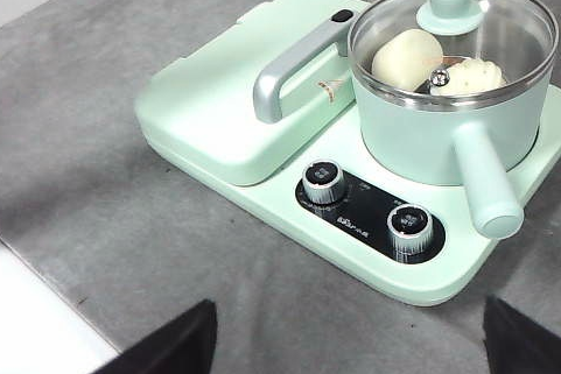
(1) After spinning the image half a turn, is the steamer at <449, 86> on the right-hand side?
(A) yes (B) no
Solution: B
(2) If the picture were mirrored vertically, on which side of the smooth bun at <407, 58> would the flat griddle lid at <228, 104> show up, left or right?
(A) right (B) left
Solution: B
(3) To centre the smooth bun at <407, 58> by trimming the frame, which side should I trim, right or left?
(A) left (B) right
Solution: A
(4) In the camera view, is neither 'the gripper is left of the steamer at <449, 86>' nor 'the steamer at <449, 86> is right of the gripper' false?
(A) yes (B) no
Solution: A
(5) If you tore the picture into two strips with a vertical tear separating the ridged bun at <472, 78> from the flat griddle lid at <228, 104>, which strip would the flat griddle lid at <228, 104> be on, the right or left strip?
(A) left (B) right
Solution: A
